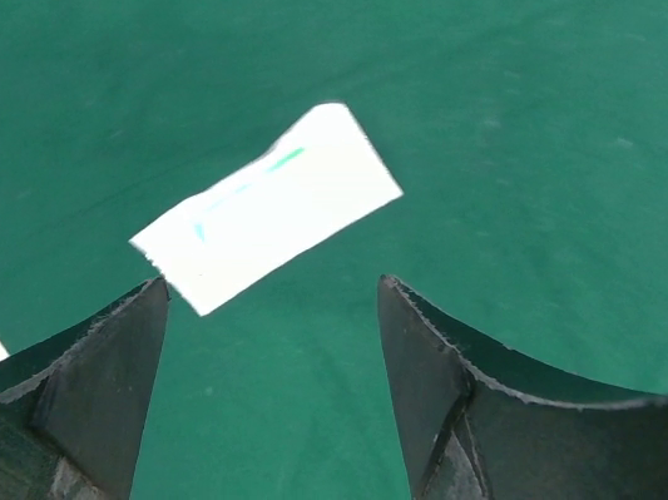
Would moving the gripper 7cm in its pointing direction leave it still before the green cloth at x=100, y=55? Yep
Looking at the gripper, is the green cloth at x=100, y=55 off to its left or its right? left
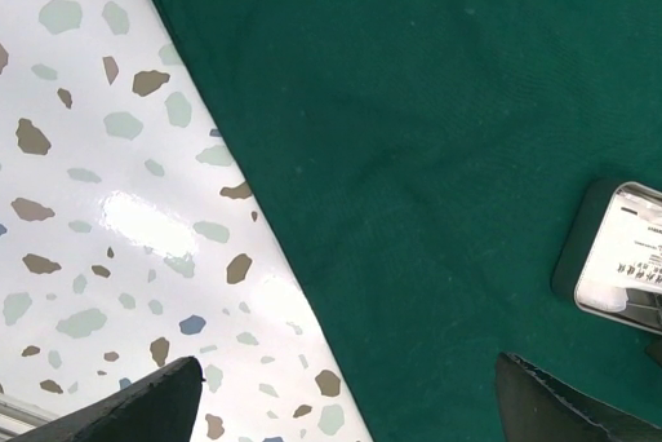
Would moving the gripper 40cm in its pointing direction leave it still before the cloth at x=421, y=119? Nope
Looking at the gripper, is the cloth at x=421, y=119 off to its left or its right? right
